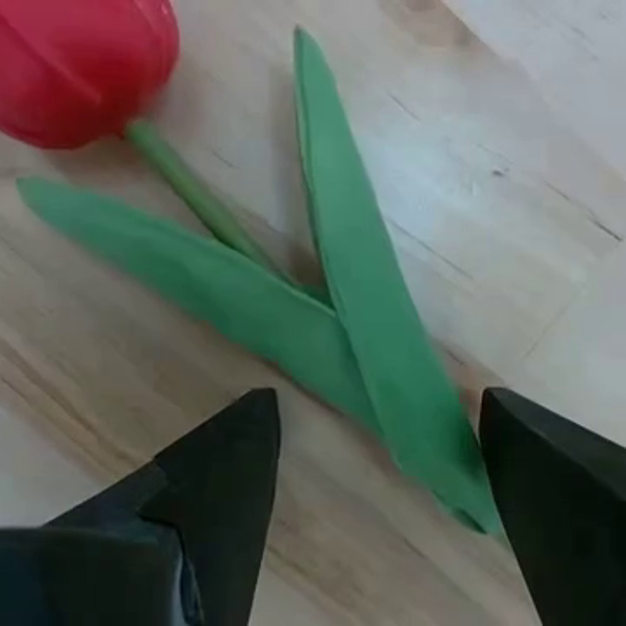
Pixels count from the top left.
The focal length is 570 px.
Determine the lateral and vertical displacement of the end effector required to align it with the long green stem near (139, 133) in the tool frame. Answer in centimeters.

left by 4.3, up by 5.2

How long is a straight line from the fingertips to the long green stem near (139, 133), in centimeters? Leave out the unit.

6.8

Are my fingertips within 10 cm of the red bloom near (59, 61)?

Yes.

